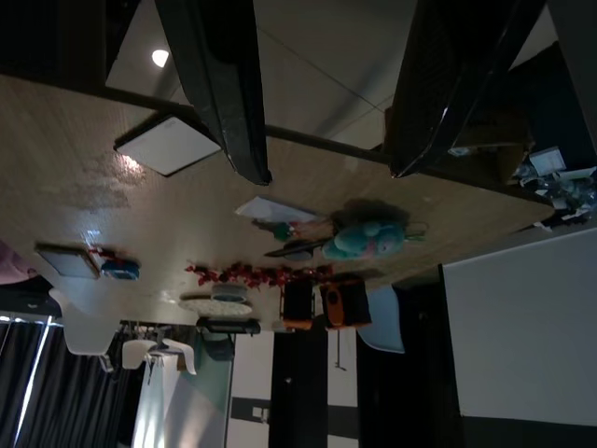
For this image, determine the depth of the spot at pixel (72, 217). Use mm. 488 mm
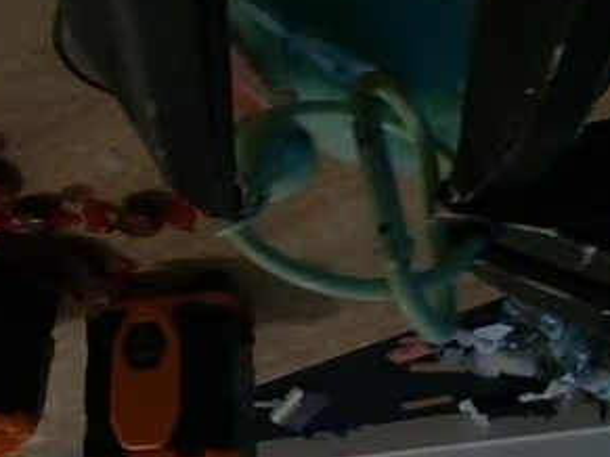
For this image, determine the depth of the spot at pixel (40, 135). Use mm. 344 mm
